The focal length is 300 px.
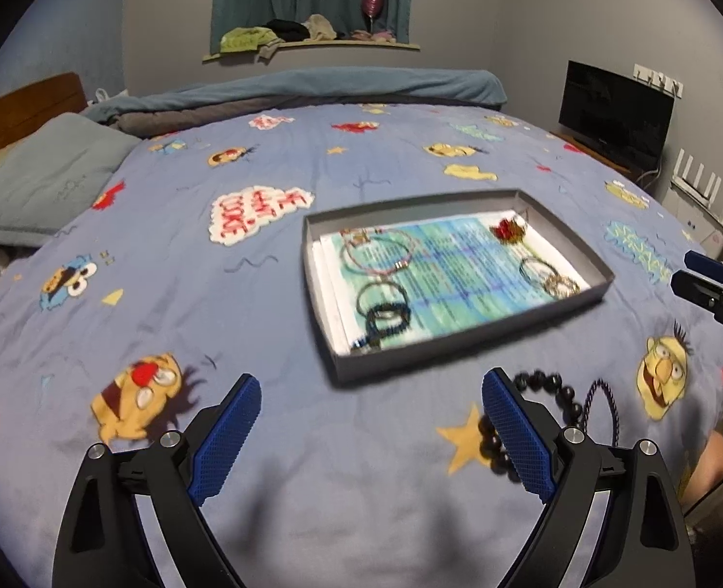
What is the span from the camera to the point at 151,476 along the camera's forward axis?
51 millimetres

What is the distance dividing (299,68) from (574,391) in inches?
93.61

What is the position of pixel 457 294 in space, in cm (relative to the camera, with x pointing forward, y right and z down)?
(26.8, 8.9, 0.1)

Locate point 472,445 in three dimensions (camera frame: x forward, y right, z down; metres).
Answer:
(0.171, 0.073, 0.100)

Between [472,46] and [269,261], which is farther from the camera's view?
[472,46]

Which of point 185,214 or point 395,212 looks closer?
point 395,212

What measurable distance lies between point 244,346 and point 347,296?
10.1 centimetres

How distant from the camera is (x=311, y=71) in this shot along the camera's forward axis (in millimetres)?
925

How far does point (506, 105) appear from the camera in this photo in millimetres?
1813

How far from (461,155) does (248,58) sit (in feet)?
6.479

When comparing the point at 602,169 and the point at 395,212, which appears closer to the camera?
the point at 395,212

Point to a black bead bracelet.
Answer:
[548,385]

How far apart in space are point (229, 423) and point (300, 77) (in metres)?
1.215

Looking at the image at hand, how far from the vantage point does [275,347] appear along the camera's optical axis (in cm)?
23.2

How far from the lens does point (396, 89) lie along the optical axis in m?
0.985

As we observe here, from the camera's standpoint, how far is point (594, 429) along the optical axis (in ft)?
0.538

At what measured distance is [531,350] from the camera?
8.49 inches

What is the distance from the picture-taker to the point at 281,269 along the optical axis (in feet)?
0.984
